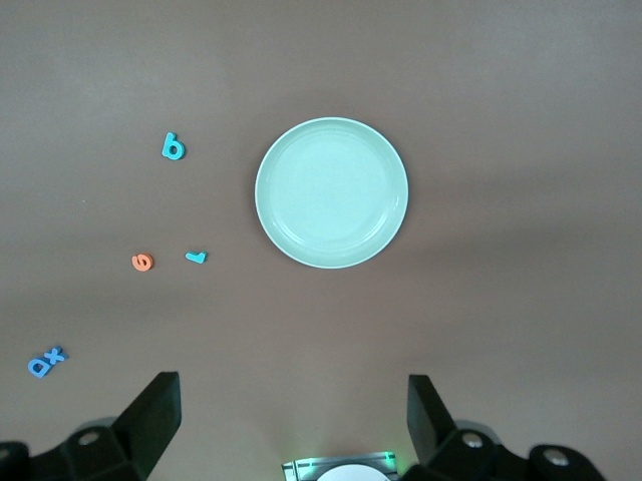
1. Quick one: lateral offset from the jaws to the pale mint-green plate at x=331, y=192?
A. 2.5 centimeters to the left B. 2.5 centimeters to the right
B
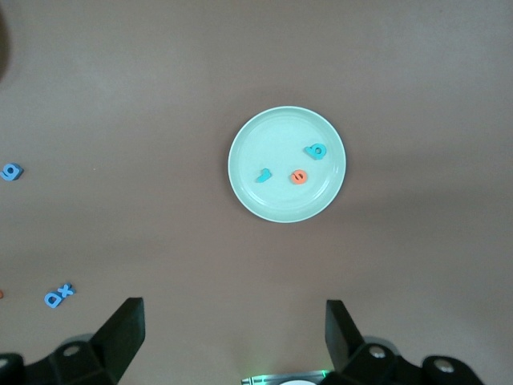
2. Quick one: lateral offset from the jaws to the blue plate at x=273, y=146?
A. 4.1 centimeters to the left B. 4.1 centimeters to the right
B
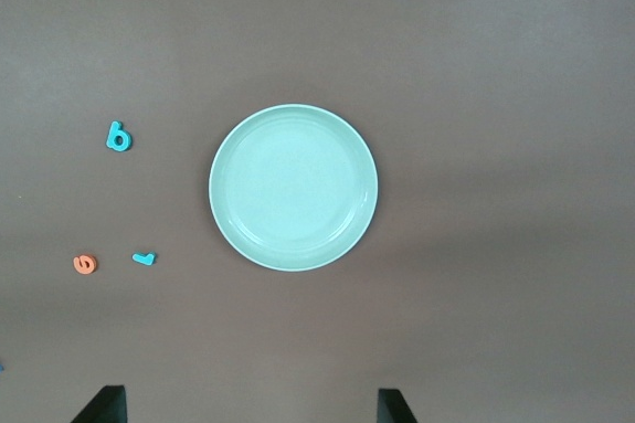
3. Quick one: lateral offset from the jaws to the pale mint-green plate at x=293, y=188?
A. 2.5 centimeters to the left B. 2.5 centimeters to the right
B
